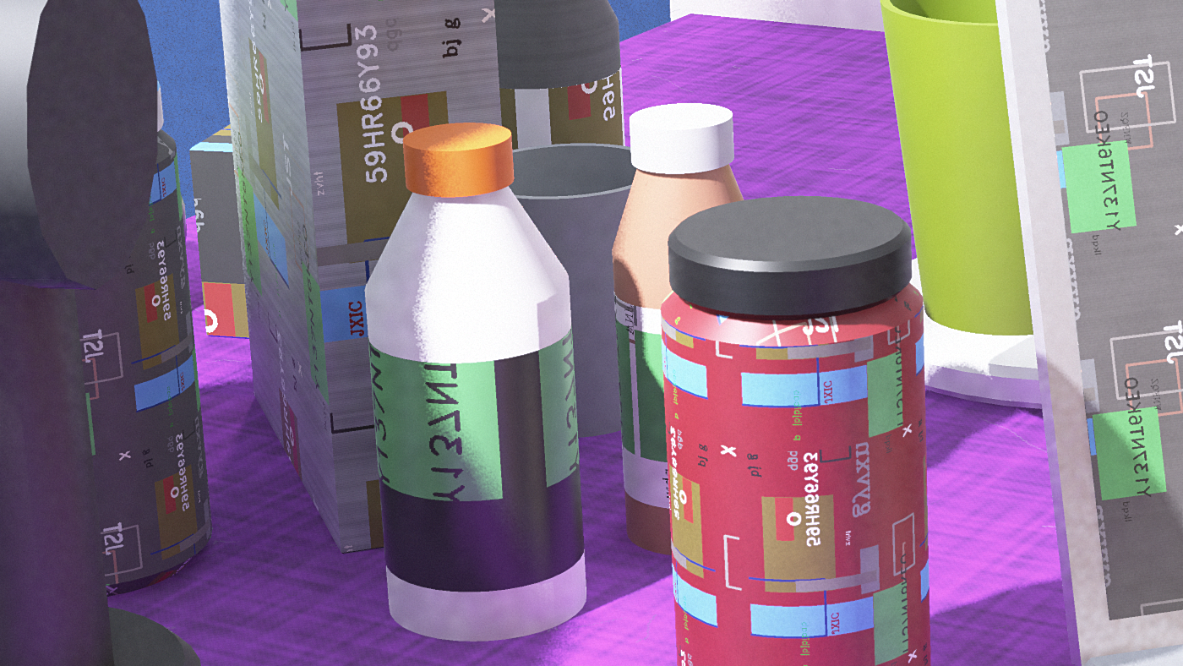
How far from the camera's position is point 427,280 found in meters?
0.904

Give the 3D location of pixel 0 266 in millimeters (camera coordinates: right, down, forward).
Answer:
(-137, -15, 768)

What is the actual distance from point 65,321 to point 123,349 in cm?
15.1

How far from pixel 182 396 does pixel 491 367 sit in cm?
11.5

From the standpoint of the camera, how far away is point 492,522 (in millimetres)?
919

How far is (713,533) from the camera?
0.827 metres

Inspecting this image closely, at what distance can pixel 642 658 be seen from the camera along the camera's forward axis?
0.913 metres

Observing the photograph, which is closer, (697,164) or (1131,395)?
(1131,395)

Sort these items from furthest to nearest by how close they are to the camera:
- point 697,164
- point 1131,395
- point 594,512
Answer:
point 594,512 > point 697,164 > point 1131,395

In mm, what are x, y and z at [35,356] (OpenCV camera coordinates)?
(-133, 6, 791)

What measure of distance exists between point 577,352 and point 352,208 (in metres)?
0.131

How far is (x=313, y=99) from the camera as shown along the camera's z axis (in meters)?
0.953

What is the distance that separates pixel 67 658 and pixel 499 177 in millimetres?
185

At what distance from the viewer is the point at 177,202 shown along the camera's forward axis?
3.167ft

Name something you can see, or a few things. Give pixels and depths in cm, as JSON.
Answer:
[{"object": "bottle", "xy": [474, 401], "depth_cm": 90.8}]

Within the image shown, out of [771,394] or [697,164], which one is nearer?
[771,394]

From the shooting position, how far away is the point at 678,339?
0.819 meters

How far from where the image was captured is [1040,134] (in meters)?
0.867
